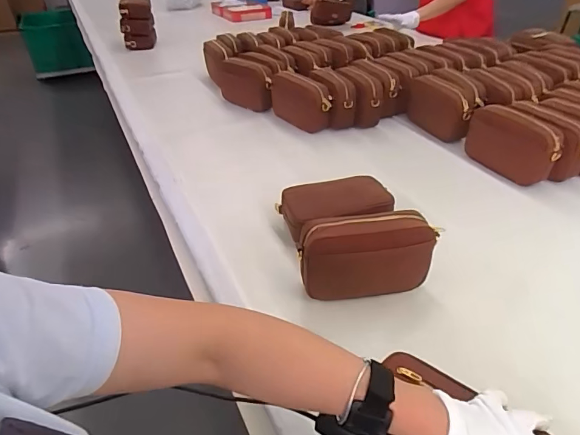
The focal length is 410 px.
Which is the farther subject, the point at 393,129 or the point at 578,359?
the point at 393,129

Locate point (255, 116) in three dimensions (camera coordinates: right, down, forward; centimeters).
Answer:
(-9.7, -28.5, 117.4)

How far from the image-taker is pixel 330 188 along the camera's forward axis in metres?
0.77

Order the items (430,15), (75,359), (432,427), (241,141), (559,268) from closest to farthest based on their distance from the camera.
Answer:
1. (75,359)
2. (432,427)
3. (559,268)
4. (241,141)
5. (430,15)

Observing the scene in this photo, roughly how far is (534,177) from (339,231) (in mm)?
531

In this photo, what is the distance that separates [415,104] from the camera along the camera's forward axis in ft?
3.54

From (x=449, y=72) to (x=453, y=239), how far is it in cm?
54.2

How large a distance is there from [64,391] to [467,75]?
3.654 ft

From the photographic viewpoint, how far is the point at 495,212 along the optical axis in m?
0.81

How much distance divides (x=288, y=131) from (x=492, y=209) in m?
0.54

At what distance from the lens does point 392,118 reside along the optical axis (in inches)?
44.25

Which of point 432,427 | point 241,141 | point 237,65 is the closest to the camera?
point 432,427

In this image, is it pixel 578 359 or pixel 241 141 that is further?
pixel 241 141

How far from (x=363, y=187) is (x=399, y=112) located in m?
0.45

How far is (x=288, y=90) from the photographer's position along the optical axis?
1.10m

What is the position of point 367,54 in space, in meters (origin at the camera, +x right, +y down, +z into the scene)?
(0.237, -0.500, 1.272)

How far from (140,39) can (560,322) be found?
1670 millimetres

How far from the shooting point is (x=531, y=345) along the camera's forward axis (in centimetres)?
59.5

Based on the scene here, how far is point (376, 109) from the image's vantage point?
1.10 meters

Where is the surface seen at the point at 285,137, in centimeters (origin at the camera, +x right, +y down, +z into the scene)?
(-1.2, -20.3, 105.3)

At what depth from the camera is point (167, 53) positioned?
1.65m

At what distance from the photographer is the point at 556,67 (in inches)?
43.57

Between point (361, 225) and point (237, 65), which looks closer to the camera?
point (361, 225)
